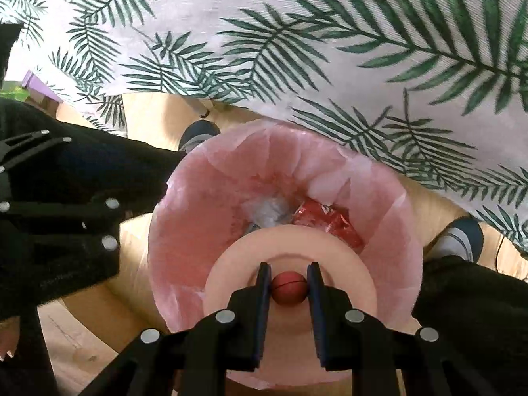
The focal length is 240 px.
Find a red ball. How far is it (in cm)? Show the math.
Location: (289, 286)
Endpoints: (289, 270), (289, 305)
Apparent size = 305 - 270 = 35 px
Physical size ≈ 1.6 cm
Depth = focal length * physical size / apparent size = 240 * 1.6 / 35 = 11.0 cm
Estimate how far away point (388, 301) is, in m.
0.236
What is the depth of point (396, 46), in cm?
8.7
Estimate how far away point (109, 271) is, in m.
0.094
